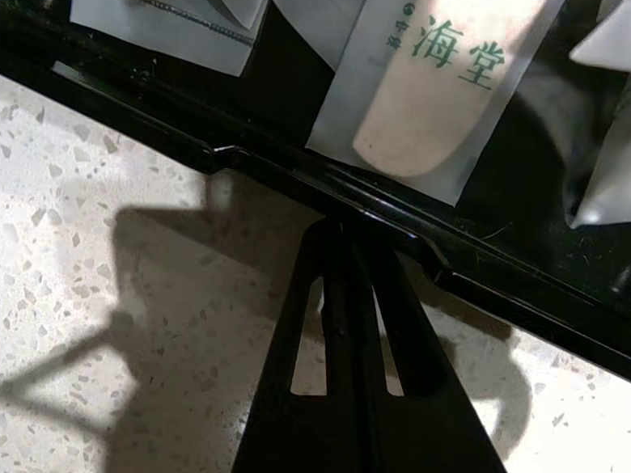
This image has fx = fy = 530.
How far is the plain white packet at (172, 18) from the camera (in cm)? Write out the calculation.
Actual size ~ 5.1 cm
Endpoints: (70, 18), (261, 18)
Apparent size = 261 - 70 = 191 px
Depth = focal length * actual size / apparent size = 530 * 5.1 / 191 = 14.2 cm
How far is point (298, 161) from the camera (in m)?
0.140
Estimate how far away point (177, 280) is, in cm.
15.7
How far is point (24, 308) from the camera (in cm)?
16.3
